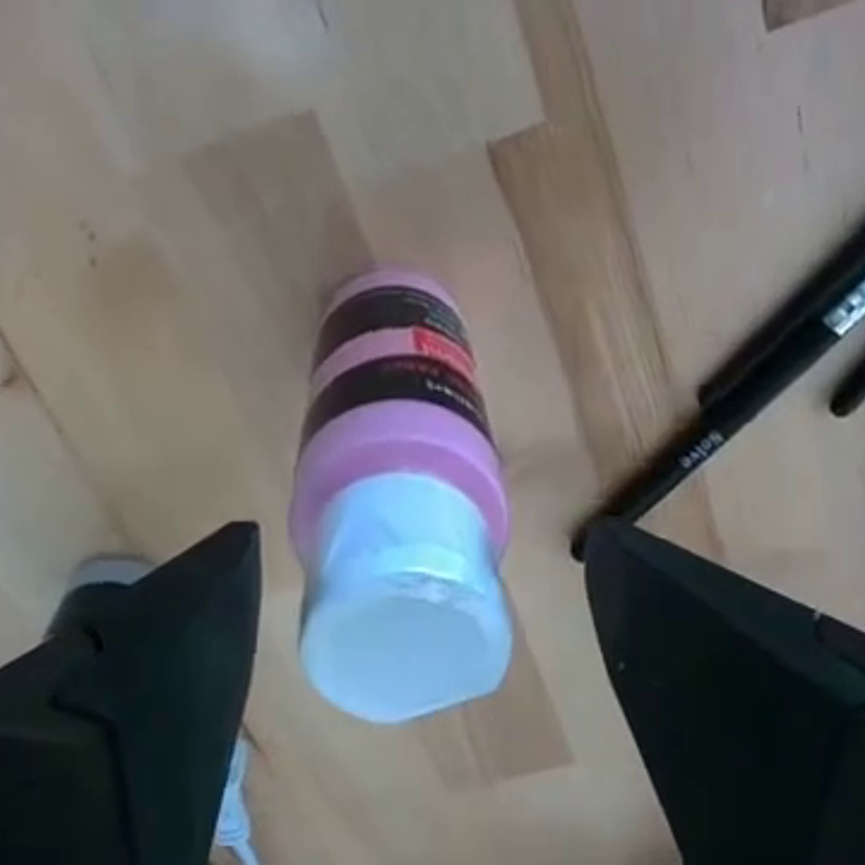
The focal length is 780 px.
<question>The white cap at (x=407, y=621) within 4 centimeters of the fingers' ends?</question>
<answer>Yes.</answer>
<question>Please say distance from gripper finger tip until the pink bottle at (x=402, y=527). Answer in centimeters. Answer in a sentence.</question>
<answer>The pink bottle at (x=402, y=527) lies roughly 1.6 centimeters from the fingertips.</answer>
